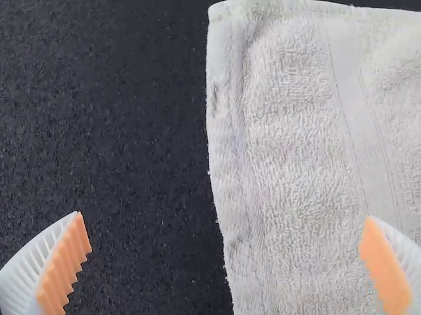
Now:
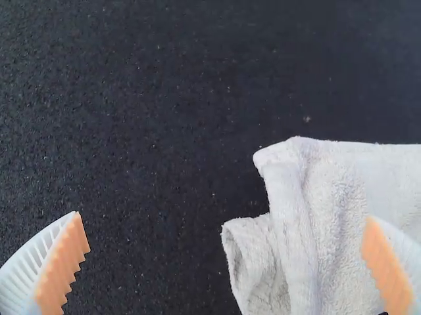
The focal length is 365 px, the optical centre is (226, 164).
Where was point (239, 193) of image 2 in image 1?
out of view
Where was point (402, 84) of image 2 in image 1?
out of view
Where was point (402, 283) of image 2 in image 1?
on the gripper
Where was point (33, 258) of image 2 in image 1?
on the gripper
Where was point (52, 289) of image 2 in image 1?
on the gripper
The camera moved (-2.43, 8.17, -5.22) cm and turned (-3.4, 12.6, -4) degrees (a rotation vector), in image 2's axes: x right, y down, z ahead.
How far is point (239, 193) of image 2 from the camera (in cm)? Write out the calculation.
Match in image 1: out of view, so can't triangulate
Depth by eye ~ 19.3 cm
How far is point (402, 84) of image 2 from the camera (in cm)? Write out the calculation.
Match in image 1: out of view, so can't triangulate
Depth by eye ~ 23.9 cm
